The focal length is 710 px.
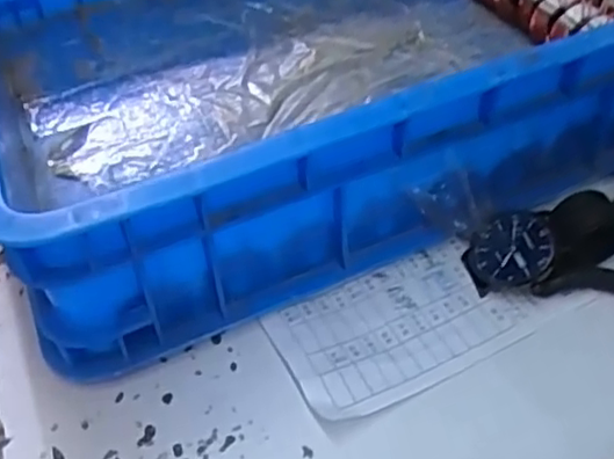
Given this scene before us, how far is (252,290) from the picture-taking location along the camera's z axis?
1.081ft

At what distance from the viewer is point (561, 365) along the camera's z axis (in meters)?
0.314

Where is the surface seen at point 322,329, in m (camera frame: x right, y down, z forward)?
(0.007, 0.045, 0.329)

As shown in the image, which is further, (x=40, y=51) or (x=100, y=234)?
(x=40, y=51)

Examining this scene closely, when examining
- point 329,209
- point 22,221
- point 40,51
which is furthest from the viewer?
point 40,51

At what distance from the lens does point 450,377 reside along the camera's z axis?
0.311m

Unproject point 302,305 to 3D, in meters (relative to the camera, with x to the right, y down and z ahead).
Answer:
(-0.002, 0.035, 0.335)

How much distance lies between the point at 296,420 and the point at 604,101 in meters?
0.211

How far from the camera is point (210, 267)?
300 mm

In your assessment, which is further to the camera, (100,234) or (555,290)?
(555,290)

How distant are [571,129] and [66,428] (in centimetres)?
27.2

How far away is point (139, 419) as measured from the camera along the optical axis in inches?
12.04

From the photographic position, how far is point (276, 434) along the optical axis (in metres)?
0.296

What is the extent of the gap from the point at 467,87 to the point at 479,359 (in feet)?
0.388

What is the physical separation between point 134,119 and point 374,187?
18.5 cm

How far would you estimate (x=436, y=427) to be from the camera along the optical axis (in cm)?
29.8

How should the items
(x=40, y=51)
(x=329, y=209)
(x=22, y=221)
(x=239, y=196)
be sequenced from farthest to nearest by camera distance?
1. (x=40, y=51)
2. (x=329, y=209)
3. (x=239, y=196)
4. (x=22, y=221)

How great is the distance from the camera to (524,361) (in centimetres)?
31.6

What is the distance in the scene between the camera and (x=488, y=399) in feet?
1.004

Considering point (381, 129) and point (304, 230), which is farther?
point (304, 230)

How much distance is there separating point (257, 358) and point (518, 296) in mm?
123

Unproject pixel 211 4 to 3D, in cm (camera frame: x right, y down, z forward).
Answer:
(-7.0, -16.5, 50.9)

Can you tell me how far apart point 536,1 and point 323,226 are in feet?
0.793
